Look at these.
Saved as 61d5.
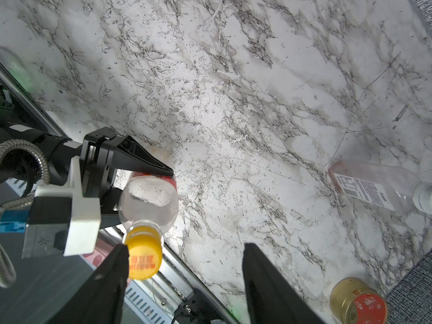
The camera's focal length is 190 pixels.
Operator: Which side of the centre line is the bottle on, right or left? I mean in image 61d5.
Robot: Left
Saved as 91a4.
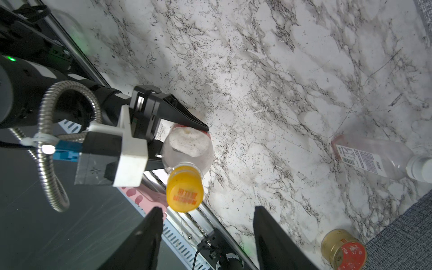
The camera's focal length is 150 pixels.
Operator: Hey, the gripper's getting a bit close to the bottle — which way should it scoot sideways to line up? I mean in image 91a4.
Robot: Right
